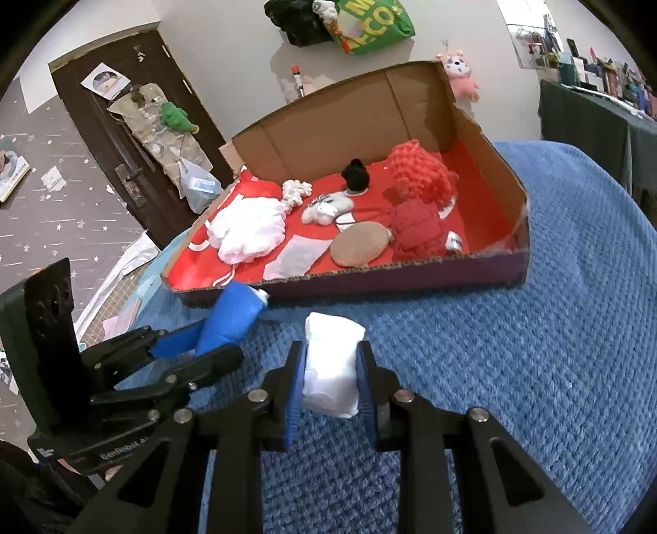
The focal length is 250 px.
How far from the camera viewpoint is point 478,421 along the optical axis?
61mm

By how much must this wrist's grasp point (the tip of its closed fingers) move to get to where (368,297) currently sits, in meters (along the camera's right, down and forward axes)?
(0.028, -0.028, 0.058)

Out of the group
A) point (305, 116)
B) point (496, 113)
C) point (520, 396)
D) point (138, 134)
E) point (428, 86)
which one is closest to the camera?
point (520, 396)

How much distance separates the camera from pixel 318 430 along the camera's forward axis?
5.30 inches

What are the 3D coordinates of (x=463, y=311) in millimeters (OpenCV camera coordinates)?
(87, 17, 145)

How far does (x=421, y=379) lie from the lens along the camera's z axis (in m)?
0.131

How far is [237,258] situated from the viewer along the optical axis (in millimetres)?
266

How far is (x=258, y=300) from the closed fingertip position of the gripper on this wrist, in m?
0.058

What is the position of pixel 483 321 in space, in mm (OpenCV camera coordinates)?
(97, 23, 135)

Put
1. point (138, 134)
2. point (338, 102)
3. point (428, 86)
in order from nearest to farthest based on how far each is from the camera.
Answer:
point (428, 86)
point (338, 102)
point (138, 134)

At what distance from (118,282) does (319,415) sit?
113.8 centimetres

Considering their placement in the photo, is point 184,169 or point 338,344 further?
point 184,169

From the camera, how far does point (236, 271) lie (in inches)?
11.62

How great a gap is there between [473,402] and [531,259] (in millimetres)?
115

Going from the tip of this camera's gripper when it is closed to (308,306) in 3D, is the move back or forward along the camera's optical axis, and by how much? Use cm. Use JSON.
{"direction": "forward", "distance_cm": 7.7}

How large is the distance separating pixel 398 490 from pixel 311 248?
210 millimetres

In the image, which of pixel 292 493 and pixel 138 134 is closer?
pixel 292 493

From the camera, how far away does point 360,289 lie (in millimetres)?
168

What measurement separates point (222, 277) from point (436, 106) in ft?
1.181

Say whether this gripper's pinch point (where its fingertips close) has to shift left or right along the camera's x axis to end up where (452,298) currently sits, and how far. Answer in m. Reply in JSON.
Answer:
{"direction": "right", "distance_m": 0.082}

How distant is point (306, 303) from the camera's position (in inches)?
8.13

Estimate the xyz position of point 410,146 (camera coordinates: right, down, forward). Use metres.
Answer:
(0.079, -0.133, 0.207)

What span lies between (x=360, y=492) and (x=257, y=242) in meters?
0.244

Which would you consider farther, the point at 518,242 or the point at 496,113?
the point at 496,113

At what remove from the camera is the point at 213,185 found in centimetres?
114.6

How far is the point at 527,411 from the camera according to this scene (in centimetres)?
8.7

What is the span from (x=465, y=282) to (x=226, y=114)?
5.461ft
